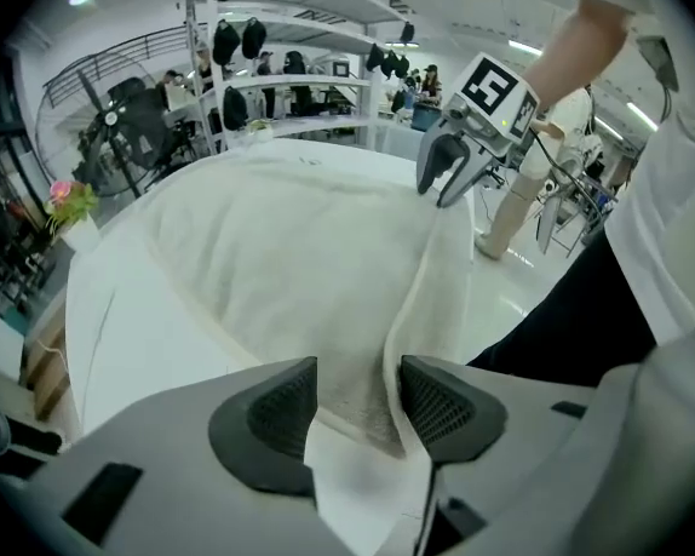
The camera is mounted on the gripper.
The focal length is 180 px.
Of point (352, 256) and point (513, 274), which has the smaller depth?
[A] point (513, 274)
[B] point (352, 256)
B
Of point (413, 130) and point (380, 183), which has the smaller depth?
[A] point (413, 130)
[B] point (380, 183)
B
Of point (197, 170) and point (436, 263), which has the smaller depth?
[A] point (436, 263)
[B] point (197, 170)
A
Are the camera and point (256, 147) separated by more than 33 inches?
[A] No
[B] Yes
A
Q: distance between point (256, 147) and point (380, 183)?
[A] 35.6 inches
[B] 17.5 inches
B
